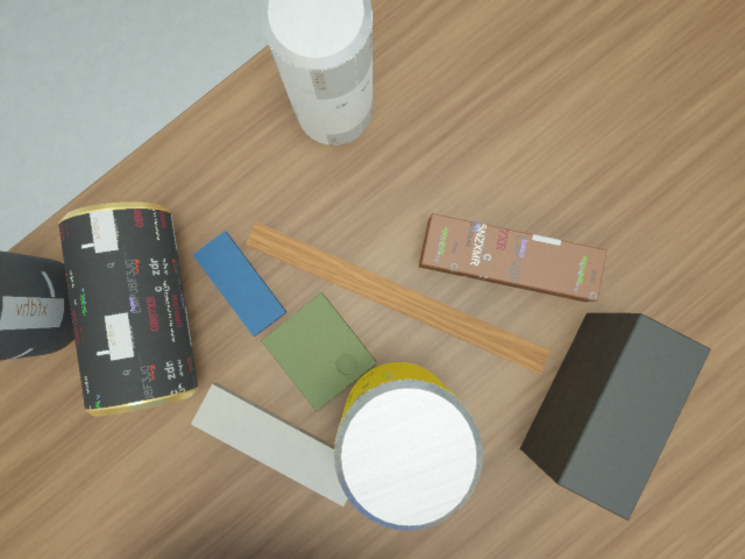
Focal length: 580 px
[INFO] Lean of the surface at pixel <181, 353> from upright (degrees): 18
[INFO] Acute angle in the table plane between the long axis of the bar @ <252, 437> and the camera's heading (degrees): 61
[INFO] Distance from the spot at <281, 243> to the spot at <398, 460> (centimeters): 17.6
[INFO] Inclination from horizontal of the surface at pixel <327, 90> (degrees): 90
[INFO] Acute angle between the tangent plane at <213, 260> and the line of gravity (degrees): 90
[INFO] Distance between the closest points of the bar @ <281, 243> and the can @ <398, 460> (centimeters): 2.8
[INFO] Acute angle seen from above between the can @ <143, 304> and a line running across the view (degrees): 80
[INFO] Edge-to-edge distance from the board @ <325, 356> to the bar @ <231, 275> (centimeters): 0.4
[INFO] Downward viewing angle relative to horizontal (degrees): 87
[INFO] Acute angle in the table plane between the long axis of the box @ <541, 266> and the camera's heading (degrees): 77
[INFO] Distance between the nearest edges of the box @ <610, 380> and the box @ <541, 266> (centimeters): 0.7
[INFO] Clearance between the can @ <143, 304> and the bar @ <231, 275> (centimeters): 1.1
